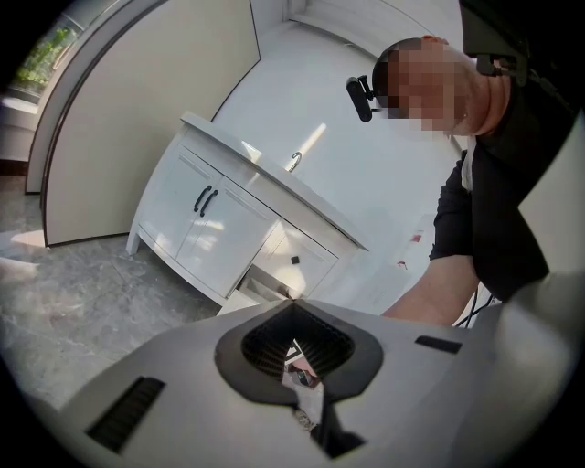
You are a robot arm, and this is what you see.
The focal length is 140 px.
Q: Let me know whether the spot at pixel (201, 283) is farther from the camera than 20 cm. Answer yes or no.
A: Yes
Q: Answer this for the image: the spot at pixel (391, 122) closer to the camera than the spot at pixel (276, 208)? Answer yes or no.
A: No
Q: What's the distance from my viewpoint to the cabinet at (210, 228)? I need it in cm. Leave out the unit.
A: 53.3
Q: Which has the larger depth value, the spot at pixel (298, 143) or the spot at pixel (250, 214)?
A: spot at pixel (298, 143)
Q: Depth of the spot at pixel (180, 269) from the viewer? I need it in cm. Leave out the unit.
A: 54.4
